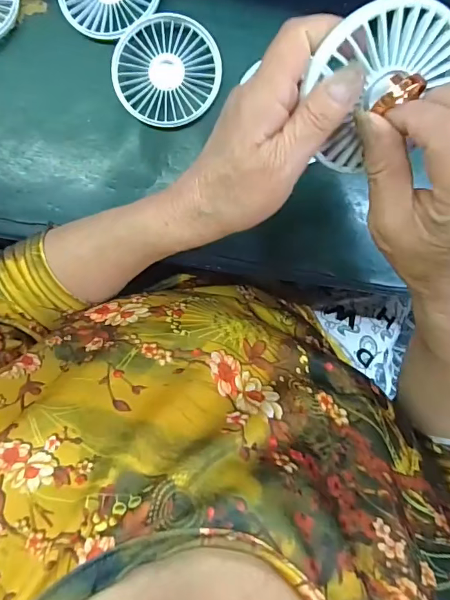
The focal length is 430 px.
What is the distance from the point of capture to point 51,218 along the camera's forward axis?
1.165 ft

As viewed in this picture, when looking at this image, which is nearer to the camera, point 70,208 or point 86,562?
point 86,562

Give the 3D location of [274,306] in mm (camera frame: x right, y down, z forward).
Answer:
(43, 2, 424)

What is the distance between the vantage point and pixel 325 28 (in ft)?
0.672

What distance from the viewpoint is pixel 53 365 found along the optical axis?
0.768ft

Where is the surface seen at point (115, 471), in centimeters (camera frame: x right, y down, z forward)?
(-4.8, 7.1, 18.7)

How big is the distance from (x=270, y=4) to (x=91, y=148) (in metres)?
0.201

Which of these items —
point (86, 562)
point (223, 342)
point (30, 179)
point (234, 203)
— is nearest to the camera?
point (86, 562)

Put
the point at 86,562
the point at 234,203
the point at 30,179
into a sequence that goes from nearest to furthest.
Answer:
the point at 86,562 → the point at 234,203 → the point at 30,179

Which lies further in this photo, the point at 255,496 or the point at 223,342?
the point at 223,342

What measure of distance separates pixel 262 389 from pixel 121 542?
0.381ft

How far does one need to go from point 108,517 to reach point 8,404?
7.4 cm

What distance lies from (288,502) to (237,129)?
17.5cm

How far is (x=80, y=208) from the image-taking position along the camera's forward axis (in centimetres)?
35.7

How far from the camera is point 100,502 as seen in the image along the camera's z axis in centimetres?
17.8

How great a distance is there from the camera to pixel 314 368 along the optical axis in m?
0.295

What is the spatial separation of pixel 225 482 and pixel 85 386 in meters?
0.080

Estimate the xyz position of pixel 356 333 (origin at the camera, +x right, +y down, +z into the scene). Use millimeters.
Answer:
(151, 35, 558)

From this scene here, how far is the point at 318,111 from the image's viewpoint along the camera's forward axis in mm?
204

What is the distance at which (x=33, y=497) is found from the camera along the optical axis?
0.174 metres

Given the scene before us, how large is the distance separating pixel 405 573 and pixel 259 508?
70 mm

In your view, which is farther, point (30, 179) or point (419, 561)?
point (30, 179)

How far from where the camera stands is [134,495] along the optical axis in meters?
0.188
